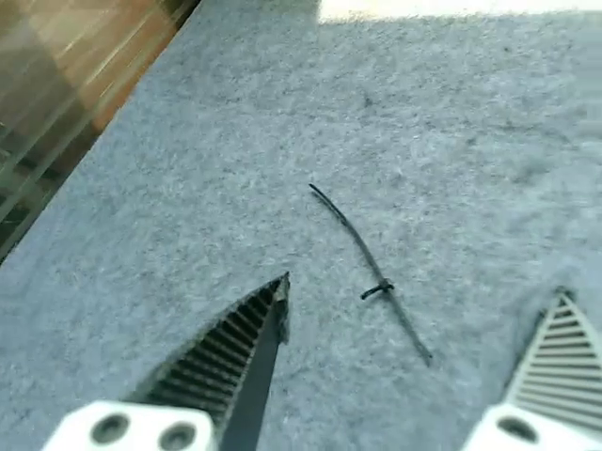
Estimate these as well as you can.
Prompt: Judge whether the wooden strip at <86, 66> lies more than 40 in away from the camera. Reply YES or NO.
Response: NO

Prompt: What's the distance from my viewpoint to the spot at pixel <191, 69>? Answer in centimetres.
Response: It's 38.6 cm away.

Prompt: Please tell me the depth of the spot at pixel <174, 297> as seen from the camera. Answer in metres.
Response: Its depth is about 0.246 m.

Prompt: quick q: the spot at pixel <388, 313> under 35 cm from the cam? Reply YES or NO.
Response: YES

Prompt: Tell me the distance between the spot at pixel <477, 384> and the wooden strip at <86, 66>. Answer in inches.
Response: approx 17.0 in

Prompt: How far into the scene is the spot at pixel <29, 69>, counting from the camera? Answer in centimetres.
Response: 37.6 cm from the camera.

